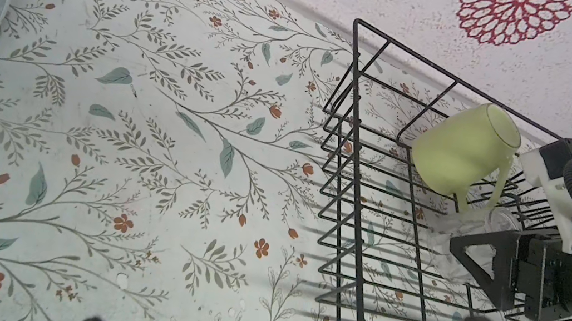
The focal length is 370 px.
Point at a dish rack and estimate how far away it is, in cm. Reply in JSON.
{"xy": [397, 310], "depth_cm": 39.4}
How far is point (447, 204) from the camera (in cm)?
50.3
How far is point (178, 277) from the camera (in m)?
0.307
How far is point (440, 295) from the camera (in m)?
0.431
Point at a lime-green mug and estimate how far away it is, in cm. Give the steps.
Position in the image: (467, 148)
Edge pixels: (428, 186), (520, 132)
Size in pixels = sqrt((520 - 428)^2 + (186 - 132)^2) = 107 px
Physical size: about 11.9 cm
Depth = focal length * physical size / size in pixels = 370 * 11.9 / 107 = 41.1 cm
